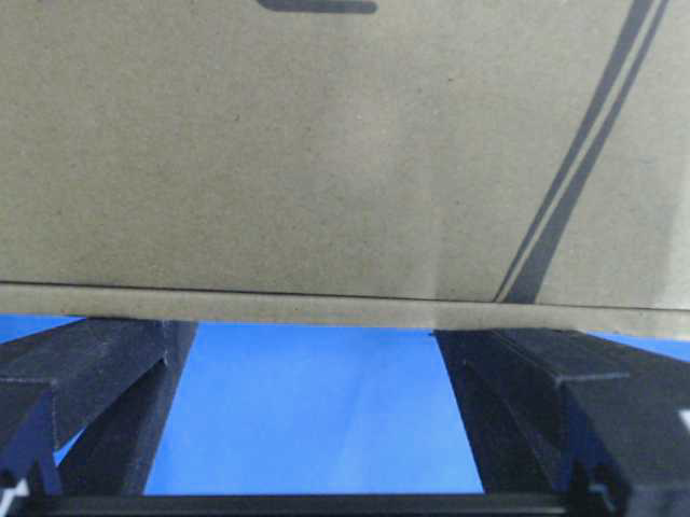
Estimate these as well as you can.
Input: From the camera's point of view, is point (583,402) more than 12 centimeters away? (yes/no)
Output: no
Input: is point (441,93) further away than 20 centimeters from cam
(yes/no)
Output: no
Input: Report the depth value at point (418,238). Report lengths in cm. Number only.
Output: 11.4
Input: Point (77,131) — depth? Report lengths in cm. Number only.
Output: 10.7
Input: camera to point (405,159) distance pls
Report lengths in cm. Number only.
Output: 11.0
